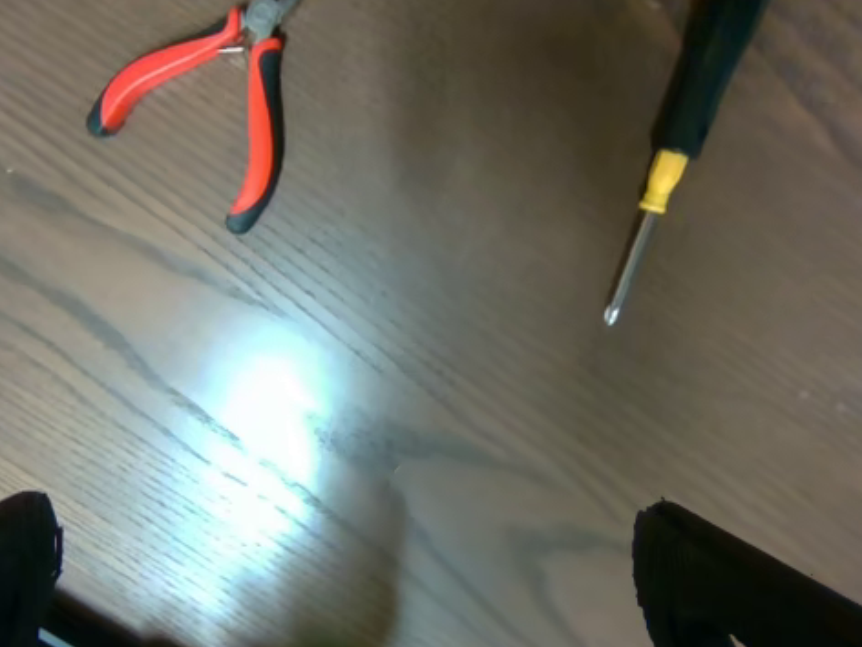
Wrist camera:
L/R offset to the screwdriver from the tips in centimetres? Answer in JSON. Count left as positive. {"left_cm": -13}
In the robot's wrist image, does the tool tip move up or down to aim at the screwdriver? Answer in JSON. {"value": "up"}
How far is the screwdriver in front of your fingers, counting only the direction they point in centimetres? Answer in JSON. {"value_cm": 17}
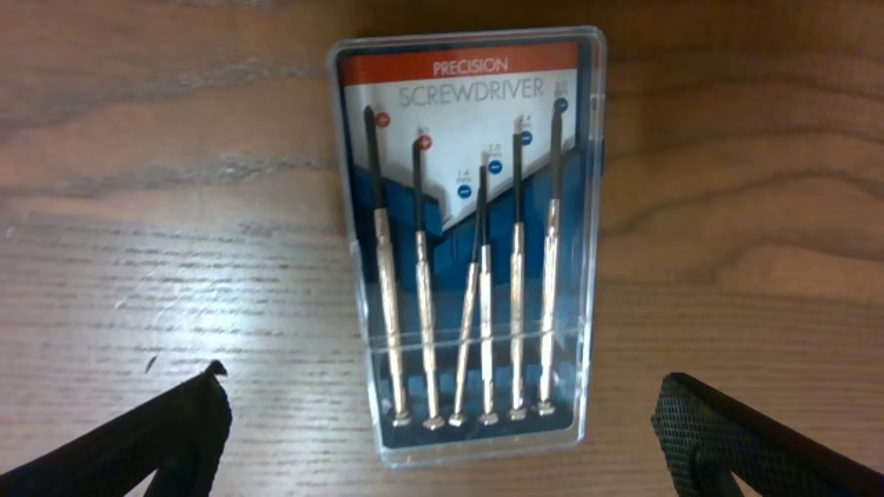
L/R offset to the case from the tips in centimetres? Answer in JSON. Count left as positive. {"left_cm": -1}
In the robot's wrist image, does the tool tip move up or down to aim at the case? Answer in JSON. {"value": "up"}
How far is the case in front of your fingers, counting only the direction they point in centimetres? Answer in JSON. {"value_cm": 5}
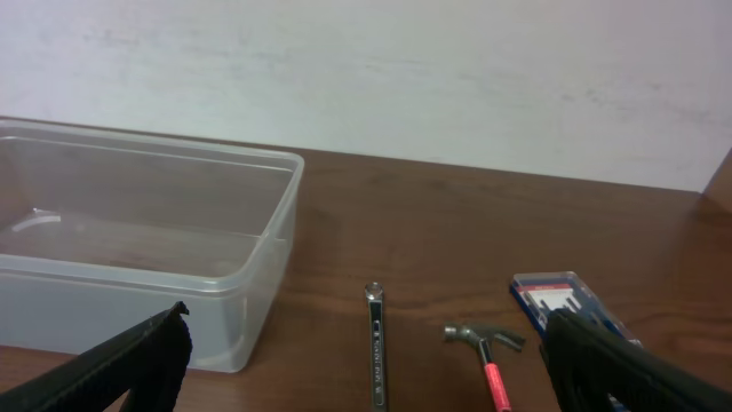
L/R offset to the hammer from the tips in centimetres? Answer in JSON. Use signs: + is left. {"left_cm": -9}
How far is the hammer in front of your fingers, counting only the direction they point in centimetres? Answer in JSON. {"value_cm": 16}
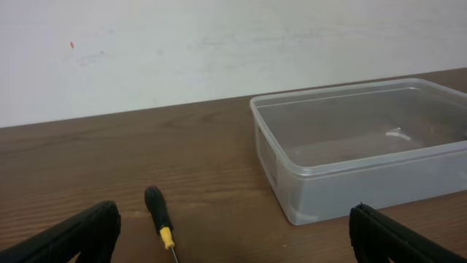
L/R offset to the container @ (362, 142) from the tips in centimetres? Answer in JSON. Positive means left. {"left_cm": -23}
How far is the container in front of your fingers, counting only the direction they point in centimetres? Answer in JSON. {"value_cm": 30}
